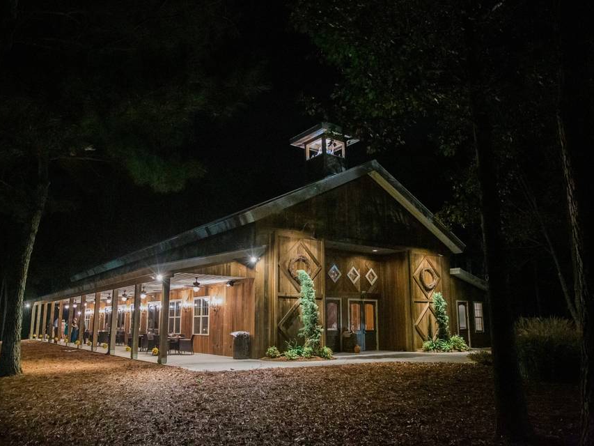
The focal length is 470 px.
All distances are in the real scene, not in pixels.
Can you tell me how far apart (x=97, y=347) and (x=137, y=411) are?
16.2 m

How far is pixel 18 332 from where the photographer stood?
1063 cm

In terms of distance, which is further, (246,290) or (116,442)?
(246,290)

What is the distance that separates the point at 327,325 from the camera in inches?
639

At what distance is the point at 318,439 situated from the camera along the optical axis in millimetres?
5135

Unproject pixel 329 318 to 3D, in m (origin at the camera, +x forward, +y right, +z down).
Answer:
(16.29, 1.14, 3.31)

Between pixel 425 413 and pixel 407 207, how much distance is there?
12.1 metres

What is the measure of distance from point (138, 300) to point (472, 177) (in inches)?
377

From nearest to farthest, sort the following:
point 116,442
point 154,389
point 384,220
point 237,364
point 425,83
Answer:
point 116,442 → point 425,83 → point 154,389 → point 237,364 → point 384,220

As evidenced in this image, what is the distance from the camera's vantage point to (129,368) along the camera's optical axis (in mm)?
11193

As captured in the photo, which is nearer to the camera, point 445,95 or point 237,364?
point 445,95

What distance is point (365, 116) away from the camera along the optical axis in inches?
282

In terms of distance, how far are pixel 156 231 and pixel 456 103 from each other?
3342cm

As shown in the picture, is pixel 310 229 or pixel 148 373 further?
pixel 310 229

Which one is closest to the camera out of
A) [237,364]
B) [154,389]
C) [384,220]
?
[154,389]

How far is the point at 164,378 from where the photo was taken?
30.5ft

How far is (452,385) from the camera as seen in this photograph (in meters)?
8.43

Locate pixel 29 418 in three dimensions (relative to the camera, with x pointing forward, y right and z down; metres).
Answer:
(6.05, -3.52, 2.57)

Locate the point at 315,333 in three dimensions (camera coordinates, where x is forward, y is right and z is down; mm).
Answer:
(13483, 520, 3183)

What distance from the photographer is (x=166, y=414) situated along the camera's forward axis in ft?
20.0

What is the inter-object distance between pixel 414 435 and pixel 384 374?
461 cm

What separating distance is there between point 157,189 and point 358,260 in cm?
871

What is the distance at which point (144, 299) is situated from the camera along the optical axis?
68.7ft
